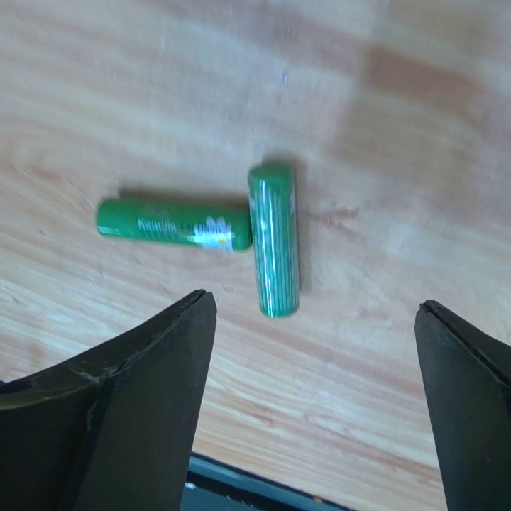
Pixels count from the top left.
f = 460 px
Question: At what distance from the camera does the green tube at [211, 228] appear?
Answer: 19 cm

Question: Could you tell me how long the green tube at [211, 228] is in the real world?
Answer: 7 cm

Question: Determine whether the green tube at [211, 228] is wider than 4 cm. (yes/no)
Answer: No

